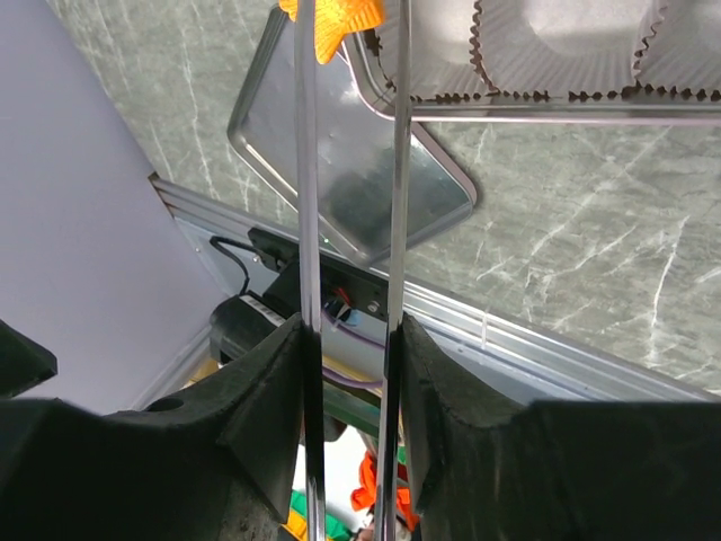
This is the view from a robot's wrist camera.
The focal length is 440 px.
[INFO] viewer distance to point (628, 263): 27.4 centimeters.
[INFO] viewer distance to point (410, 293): 44.9 centimeters.
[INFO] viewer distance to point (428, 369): 9.5 centimeters.
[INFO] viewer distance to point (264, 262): 57.9 centimeters.
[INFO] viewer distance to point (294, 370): 11.9 centimeters.
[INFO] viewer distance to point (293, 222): 48.1 centimeters.
